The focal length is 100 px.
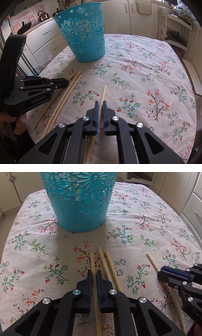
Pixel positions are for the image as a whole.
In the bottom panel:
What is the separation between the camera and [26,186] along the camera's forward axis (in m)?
0.610

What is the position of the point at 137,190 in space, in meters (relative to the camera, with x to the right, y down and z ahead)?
(0.143, -0.228, 0.287)

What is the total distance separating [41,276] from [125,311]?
119 mm

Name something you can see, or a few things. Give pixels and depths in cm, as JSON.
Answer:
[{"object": "floral tablecloth", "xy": [148, 228], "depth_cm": 19.1}, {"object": "teal basket", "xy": [77, 185], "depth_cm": 8.5}]

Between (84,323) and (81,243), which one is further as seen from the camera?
(81,243)

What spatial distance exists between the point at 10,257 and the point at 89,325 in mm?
175

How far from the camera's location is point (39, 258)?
5.21 inches

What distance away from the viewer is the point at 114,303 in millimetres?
73

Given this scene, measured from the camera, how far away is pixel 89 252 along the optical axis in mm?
149

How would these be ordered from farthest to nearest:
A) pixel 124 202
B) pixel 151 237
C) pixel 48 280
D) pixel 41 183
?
pixel 41 183 > pixel 124 202 > pixel 151 237 > pixel 48 280

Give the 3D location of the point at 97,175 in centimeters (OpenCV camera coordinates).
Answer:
(-0.2, -8.5, 8.0)

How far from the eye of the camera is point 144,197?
0.264 m

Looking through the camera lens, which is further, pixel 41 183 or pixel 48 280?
pixel 41 183

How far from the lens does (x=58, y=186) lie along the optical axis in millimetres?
84

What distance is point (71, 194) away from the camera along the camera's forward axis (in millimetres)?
95

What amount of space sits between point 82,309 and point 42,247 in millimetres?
126

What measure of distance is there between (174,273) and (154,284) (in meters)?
0.036

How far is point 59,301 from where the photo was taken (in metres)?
0.074
